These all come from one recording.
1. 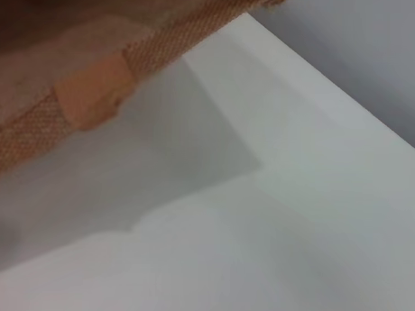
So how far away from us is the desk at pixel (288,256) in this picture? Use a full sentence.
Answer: The estimated depth of the desk at pixel (288,256) from the camera is 32.1 cm.
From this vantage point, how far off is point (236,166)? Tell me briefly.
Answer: Point (236,166) sits 35.5 cm from the camera.
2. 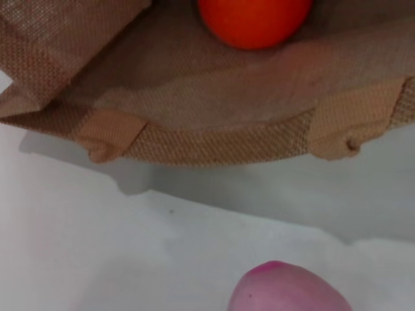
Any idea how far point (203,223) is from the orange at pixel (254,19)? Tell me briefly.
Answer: Point (203,223) and the orange at pixel (254,19) are 14.0 cm apart.
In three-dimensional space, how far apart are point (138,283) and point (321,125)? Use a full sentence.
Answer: The real-world distance between point (138,283) and point (321,125) is approximately 16.5 cm.
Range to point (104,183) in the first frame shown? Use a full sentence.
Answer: Relative to the camera, point (104,183) in the first frame shown sits at a depth of 32.6 cm.
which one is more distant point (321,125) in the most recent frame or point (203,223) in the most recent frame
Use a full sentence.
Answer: From the camera's viewpoint, the farther of point (321,125) in the most recent frame and point (203,223) in the most recent frame is point (203,223) in the most recent frame.
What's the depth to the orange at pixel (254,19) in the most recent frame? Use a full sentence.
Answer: By my estimate, the orange at pixel (254,19) in the most recent frame is 25.9 cm from the camera.
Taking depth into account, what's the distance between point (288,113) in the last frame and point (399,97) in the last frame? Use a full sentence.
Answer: The distance separating point (288,113) in the last frame and point (399,97) in the last frame is roughly 5.5 cm.
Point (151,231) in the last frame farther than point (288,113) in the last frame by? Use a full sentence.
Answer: Point (151,231) in the last frame sits deeper in the scene than point (288,113) in the last frame, by 7.7 cm.
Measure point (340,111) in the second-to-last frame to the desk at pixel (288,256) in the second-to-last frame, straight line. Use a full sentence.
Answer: The direct distance between point (340,111) in the second-to-last frame and the desk at pixel (288,256) in the second-to-last frame works out to 13.7 cm.
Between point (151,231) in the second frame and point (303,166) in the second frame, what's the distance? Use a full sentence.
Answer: The 3D distance between point (151,231) in the second frame and point (303,166) in the second frame comes to 11.5 cm.
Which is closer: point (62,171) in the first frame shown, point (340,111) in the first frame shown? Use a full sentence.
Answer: Looking at point (62,171) in the first frame shown and point (340,111) in the first frame shown, the camera sits closer to point (62,171) in the first frame shown.
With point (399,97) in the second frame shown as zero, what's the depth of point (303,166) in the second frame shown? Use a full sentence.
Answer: The additional distance from the camera to point (303,166) in the second frame shown, beyond point (399,97) in the second frame shown, is 12.2 cm.
